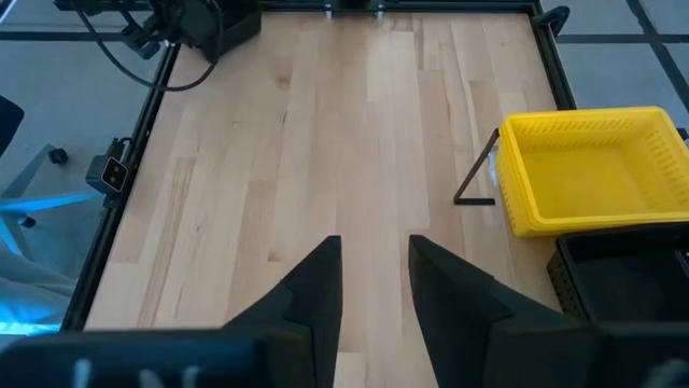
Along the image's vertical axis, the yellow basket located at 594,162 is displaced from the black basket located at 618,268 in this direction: up.
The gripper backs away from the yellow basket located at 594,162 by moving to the left.
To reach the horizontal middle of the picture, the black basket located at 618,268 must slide left.
